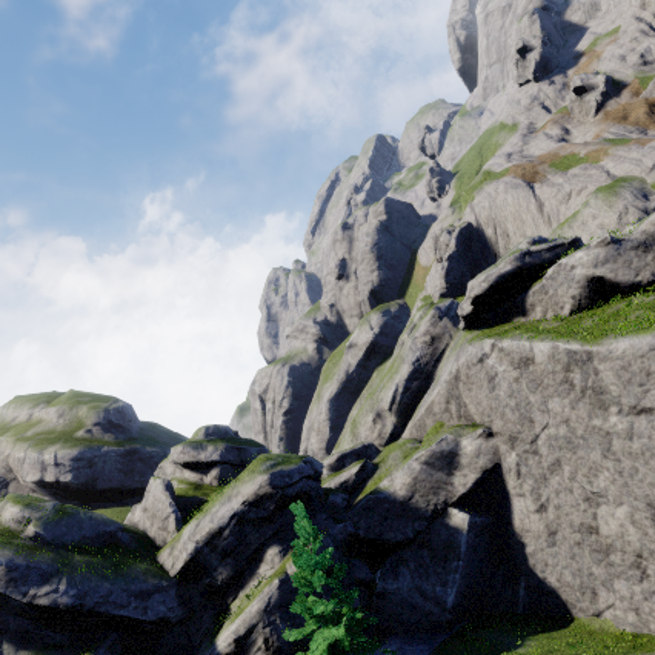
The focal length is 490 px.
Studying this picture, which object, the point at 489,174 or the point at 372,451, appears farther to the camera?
the point at 489,174

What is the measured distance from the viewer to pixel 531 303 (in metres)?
37.2

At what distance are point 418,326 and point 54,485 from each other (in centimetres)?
4326

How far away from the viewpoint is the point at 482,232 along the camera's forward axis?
6304cm

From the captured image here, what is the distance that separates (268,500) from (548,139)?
63.3m

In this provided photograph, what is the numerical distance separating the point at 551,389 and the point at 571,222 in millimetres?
23775

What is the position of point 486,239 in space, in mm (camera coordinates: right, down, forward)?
(19129, -10841, 62654)

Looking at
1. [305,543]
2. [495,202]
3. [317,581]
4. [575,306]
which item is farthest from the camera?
[495,202]

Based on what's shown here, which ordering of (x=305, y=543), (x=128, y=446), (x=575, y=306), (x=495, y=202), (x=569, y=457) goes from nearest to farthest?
(x=305, y=543), (x=569, y=457), (x=575, y=306), (x=128, y=446), (x=495, y=202)

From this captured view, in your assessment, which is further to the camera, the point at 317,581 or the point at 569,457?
the point at 569,457

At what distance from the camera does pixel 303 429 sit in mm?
69501

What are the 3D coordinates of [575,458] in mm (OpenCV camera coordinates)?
(14257, 7673, 30430)

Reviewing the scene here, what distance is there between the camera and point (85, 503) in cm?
5379

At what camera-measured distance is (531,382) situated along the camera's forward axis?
32676 mm

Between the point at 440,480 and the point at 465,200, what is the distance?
4424 centimetres

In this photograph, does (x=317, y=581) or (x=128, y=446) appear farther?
(x=128, y=446)

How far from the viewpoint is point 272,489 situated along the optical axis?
30981mm

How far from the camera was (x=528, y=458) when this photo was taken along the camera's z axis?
33.6 metres

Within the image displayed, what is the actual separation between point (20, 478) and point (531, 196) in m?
67.3

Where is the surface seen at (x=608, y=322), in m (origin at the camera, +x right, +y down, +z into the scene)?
(16.55, -0.32, 31.34)

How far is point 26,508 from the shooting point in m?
31.9

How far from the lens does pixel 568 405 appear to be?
30405mm

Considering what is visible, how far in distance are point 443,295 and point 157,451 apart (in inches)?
1546
